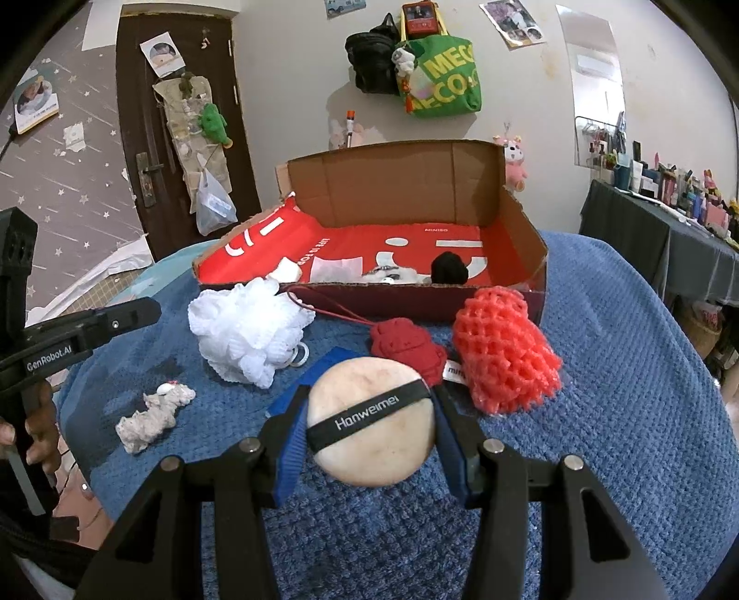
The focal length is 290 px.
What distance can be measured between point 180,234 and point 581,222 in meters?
1.90

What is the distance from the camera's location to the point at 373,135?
1.13 m

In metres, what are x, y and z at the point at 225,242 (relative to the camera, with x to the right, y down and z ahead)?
(-0.186, -0.099, 0.319)

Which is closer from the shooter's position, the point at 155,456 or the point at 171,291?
the point at 155,456

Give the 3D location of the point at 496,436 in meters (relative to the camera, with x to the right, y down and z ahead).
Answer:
(0.072, 0.066, 0.140)

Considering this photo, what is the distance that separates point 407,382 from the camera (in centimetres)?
11.0

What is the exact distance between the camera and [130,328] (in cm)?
13.7

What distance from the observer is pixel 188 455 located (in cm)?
14.8

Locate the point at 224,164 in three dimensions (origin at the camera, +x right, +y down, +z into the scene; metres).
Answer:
(-0.763, -0.815, 1.175)

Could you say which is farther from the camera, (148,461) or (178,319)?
(178,319)

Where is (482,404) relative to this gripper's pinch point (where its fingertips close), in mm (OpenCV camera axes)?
(63, 11, 18)

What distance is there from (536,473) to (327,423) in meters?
0.07

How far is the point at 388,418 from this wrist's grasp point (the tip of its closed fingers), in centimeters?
2.9

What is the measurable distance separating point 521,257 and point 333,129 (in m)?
1.31

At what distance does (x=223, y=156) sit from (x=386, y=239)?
131.8 centimetres

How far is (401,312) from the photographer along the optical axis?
0.738 feet

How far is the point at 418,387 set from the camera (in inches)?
4.29

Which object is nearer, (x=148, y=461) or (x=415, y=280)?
(x=148, y=461)

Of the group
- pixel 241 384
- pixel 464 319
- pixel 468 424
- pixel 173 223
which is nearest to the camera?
pixel 468 424

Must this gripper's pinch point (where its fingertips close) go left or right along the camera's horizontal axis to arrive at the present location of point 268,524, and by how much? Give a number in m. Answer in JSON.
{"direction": "left", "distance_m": 0.054}

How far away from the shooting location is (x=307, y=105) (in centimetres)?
110.7

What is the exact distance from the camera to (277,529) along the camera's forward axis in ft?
0.36

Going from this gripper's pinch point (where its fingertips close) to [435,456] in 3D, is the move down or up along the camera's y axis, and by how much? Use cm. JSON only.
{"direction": "down", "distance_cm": 3.7}

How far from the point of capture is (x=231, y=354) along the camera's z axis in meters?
0.17

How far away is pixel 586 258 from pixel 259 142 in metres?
1.66

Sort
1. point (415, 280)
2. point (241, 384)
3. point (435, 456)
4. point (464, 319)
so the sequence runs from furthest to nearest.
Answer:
point (415, 280), point (241, 384), point (464, 319), point (435, 456)

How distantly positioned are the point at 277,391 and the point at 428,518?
5.29 inches
